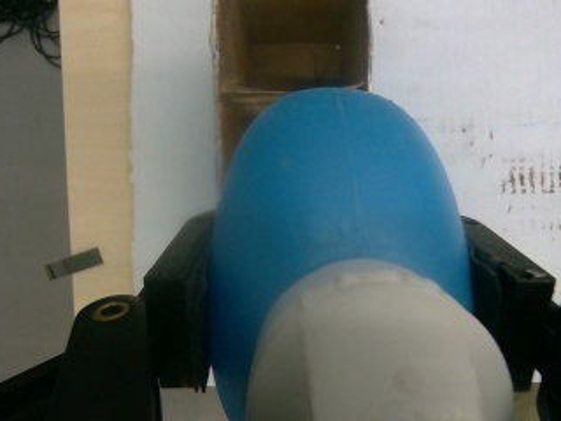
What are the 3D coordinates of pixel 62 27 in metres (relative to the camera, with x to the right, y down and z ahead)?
(-0.240, -0.202, 0.420)

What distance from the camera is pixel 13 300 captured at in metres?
1.09

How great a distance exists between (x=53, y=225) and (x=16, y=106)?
34.5 centimetres

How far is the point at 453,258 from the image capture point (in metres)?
0.08

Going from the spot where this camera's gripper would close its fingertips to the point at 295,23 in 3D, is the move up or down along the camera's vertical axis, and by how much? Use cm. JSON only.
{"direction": "up", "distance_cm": 18.4}

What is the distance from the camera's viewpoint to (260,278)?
7.4cm

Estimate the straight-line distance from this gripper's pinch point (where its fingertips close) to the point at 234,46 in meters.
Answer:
0.25

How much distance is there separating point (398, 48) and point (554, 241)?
282 millimetres

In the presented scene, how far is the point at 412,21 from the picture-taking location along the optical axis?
409 mm

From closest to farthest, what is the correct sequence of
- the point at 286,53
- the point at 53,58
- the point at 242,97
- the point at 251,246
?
the point at 251,246 → the point at 242,97 → the point at 286,53 → the point at 53,58

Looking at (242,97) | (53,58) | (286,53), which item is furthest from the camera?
(53,58)

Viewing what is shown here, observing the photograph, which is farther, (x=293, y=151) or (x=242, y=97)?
(x=242, y=97)

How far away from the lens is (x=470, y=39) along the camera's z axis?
1.342 ft

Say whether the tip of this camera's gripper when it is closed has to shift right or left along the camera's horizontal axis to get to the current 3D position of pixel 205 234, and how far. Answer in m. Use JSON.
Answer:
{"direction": "left", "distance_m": 0.032}

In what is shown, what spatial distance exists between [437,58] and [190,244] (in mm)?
416

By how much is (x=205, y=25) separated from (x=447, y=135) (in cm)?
29.2

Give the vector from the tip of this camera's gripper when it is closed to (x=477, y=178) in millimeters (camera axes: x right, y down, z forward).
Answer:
(208, -43, 307)

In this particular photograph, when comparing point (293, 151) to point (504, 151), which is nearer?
point (293, 151)

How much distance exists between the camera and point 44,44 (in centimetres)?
105.3

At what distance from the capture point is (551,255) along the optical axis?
16.67 inches

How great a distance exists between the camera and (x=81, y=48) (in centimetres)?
42.2

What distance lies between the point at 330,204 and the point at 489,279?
0.124 ft

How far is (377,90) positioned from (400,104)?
0.03m

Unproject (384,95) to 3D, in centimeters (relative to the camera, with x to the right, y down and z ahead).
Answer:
(11.5, -12.7, 41.5)

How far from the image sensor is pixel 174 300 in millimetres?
73

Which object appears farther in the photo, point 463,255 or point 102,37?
point 102,37

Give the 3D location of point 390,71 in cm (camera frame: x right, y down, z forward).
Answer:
(12.1, -15.3, 41.3)
